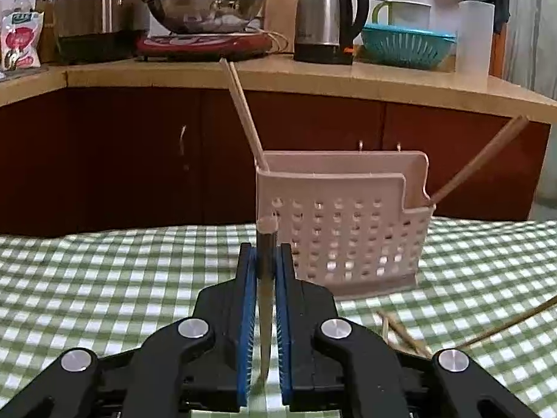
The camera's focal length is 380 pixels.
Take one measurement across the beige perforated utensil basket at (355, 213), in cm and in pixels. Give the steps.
Physical size ≈ 15.4 cm
Edge pixels: (345, 152), (345, 297)
Apparent size = 297 - 152 = 145 px
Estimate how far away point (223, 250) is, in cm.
46.8
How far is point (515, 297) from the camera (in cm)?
35.7
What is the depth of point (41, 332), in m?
0.30
